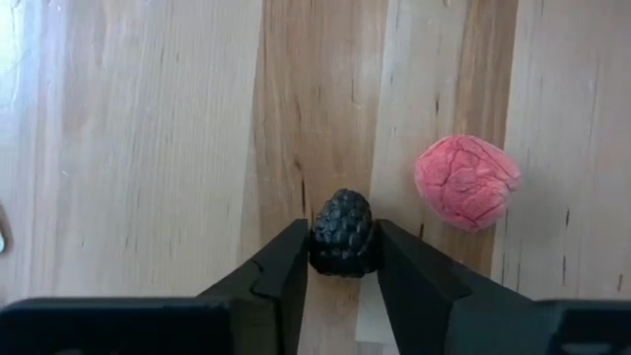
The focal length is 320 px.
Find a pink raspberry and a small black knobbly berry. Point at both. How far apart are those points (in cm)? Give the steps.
Pink raspberry: at (464, 181), depth ~ 9.0 cm
Small black knobbly berry: at (343, 234), depth ~ 9.5 cm
Difference across the image ~ 3.7 cm
Depth difference = 9.5 - 9.0 = 0.5 cm
Straight-line distance = sqrt(difference across the image**2 + depth difference**2) = sqrt(3.7**2 + 0.5**2) = 3.7 cm
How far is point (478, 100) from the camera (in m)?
0.108
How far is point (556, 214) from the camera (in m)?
0.107
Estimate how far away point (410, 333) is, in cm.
7.7
